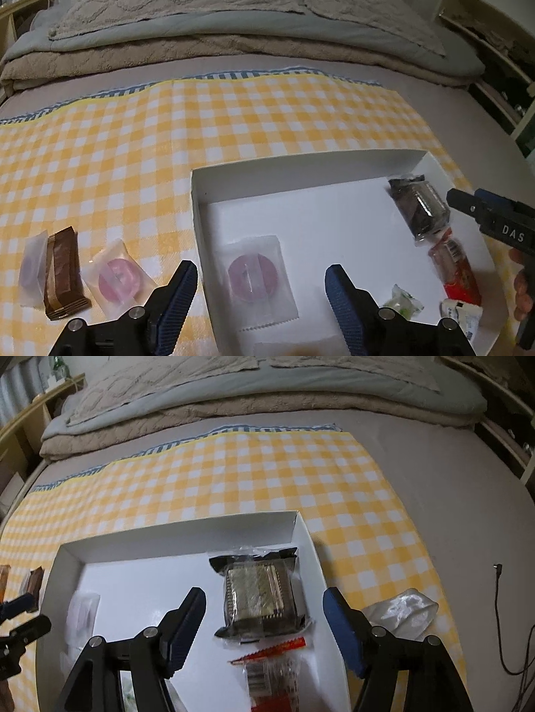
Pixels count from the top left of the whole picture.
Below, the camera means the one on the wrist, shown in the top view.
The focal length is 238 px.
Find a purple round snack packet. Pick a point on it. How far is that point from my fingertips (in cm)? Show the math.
Where the fingertips would meet: at (258, 267), depth ≈ 13.1 cm
Purple round snack packet: at (256, 278), depth ≈ 17.7 cm
Ahead = object depth - fingertip depth = 17.7 - 13.1 = 4.6 cm
Right of the fingertips ≈ -0.1 cm
Down from the fingertips ≈ 2.1 cm
Total distance = √(ahead² + right² + down²) = √(4.6² + (-0.1)² + 2.1²) = 5.1 cm
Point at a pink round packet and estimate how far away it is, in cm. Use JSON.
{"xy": [118, 278], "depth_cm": 16.3}
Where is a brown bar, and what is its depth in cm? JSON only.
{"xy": [63, 273], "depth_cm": 15.1}
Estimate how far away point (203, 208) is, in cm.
20.5
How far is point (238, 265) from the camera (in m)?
0.18
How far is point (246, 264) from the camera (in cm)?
18.3
